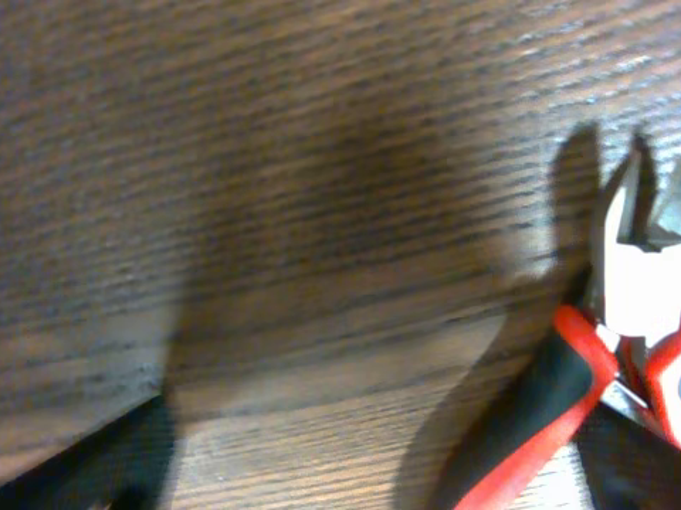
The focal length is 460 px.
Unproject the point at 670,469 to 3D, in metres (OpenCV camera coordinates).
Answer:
(0.047, 0.031, 0.062)

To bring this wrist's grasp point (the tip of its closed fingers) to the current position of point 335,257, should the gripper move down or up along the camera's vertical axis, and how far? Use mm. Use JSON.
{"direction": "up", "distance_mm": 34}

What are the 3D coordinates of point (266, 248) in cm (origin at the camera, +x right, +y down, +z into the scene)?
(-1.3, -0.1, 8.5)

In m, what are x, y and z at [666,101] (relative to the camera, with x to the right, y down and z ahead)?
(0.052, -0.025, 0.069)

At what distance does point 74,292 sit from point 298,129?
0.054 meters

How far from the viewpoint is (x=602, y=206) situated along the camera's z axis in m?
0.075

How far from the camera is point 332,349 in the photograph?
0.092 meters

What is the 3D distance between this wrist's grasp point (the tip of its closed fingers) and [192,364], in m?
0.039

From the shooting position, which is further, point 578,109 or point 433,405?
point 433,405

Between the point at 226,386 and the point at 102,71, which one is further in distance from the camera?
the point at 226,386

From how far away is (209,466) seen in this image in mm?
106

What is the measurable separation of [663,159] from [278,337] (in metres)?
0.076

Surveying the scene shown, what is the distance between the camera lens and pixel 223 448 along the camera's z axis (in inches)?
4.09

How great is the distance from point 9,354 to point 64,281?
0.023 meters

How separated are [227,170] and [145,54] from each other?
0.021 m

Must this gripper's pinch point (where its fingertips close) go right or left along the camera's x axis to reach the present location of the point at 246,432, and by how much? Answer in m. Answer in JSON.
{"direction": "left", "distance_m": 0.027}

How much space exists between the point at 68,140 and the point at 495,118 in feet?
0.233

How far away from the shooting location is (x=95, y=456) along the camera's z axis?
72mm

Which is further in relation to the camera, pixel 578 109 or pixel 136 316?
pixel 136 316

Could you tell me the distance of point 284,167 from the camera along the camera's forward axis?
7.9 cm

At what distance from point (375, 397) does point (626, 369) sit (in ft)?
0.159

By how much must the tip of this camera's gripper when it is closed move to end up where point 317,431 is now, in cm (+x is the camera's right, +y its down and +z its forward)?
(-1.2, 0.4, 0.5)

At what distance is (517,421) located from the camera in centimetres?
8.4

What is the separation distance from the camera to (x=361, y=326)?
0.293 feet

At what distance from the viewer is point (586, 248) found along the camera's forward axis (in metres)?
0.079
